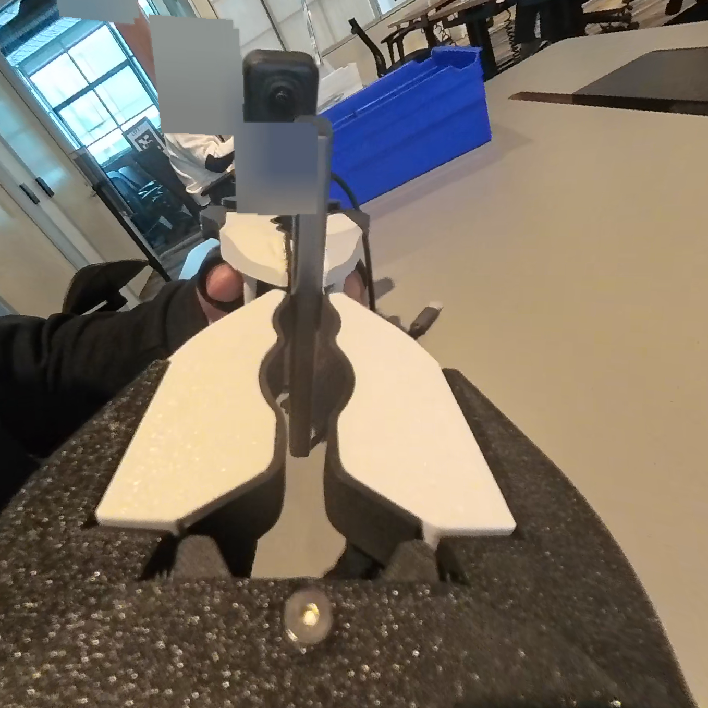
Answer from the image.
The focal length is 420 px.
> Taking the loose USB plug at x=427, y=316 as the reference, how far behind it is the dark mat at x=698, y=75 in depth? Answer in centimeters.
10.3 cm
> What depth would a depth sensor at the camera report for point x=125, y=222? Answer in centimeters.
166.6 cm
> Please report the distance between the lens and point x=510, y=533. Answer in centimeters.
6.7 cm
